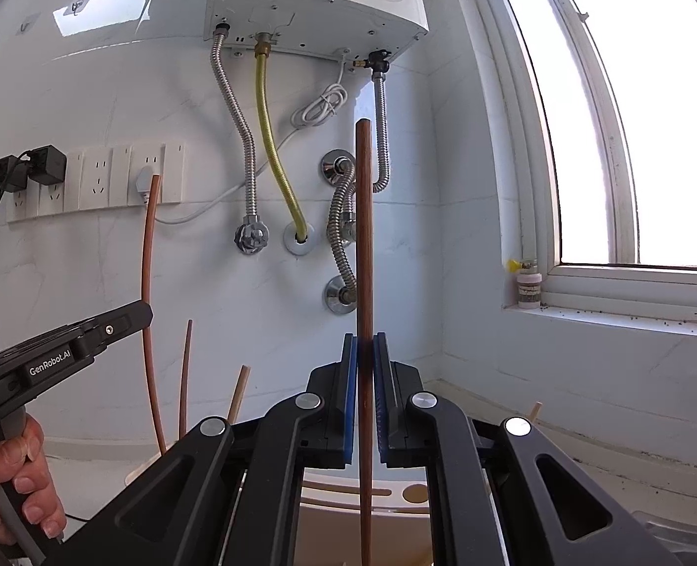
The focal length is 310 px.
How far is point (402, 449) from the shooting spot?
0.068m

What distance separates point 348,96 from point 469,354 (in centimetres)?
52.7

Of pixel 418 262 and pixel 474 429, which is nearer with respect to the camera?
pixel 474 429

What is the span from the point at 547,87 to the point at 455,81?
0.188 metres

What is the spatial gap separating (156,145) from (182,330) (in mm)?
273

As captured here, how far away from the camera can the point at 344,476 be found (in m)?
0.379

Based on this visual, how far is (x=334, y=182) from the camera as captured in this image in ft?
1.533

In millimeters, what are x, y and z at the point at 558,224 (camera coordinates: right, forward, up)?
(363, 428, 97)

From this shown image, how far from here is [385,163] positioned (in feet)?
1.450

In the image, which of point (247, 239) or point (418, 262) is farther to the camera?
point (418, 262)

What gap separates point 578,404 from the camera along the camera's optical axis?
1.077ft

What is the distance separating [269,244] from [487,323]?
1.277 feet

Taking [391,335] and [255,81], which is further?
[391,335]

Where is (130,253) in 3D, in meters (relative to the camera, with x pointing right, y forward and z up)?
(-0.312, 0.352, 0.038)

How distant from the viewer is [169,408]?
389mm

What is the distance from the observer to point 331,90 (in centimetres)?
41.4

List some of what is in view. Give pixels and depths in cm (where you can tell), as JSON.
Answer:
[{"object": "white water heater", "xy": [314, 0]}, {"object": "darker brown chopstick", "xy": [364, 232], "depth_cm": 13.4}]

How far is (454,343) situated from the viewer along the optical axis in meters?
0.574
